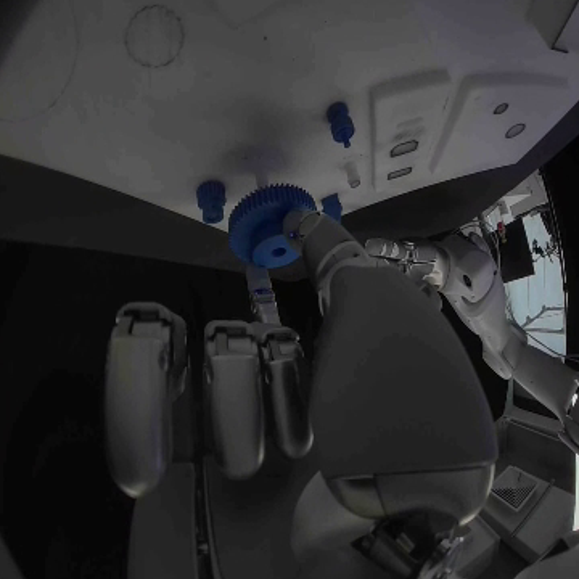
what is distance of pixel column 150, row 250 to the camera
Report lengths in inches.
8.6 inches or so.
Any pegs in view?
yes
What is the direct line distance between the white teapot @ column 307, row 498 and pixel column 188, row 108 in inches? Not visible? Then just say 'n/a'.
n/a
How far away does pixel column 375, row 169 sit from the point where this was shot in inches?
Somewhere near 6.7 inches.
